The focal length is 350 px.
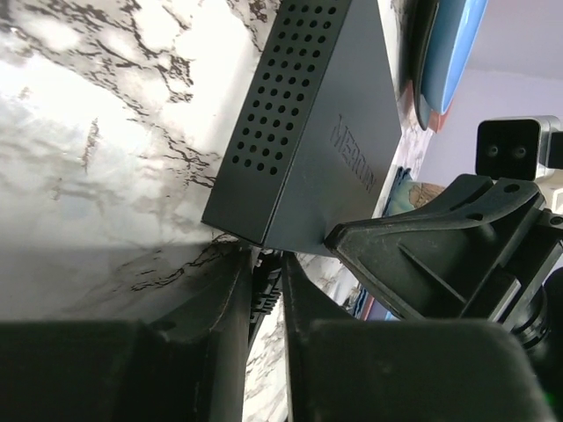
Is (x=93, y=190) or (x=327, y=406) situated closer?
(x=327, y=406)

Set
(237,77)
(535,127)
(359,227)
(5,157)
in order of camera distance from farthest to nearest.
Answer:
(535,127), (359,227), (237,77), (5,157)

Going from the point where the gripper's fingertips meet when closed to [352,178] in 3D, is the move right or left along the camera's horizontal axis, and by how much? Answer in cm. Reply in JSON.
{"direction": "right", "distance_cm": 4.1}

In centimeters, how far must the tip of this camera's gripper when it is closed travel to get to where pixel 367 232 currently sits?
4.7

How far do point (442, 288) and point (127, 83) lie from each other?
0.556ft

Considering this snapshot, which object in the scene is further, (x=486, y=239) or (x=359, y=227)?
(x=486, y=239)

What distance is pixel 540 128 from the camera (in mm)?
206

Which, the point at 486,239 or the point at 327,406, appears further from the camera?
the point at 486,239

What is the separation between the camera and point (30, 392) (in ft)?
0.098

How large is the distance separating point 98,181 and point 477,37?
728 millimetres

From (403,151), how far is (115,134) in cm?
42.2

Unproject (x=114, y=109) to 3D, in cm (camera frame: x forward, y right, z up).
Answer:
(7.6, -3.8, 2.4)

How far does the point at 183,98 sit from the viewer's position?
0.093 meters

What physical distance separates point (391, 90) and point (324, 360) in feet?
0.599

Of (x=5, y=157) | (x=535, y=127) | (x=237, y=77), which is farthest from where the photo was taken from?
(x=535, y=127)

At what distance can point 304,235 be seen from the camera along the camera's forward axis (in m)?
0.138

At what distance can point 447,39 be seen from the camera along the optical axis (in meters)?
0.257

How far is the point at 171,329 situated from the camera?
70mm

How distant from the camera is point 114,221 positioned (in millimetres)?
86

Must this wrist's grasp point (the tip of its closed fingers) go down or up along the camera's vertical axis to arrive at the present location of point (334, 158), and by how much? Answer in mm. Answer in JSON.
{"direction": "up", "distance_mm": 42}

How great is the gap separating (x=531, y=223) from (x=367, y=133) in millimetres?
105

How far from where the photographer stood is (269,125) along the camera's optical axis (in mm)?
112

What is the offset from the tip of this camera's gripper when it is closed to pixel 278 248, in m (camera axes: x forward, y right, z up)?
(-0.029, 0.004, 0.007)

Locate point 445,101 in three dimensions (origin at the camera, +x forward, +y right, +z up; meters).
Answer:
(0.376, 0.178, 0.125)

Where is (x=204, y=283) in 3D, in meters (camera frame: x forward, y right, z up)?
(0.130, -0.030, -0.026)

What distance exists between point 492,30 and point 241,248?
657 millimetres

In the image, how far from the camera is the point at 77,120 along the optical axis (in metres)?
0.070
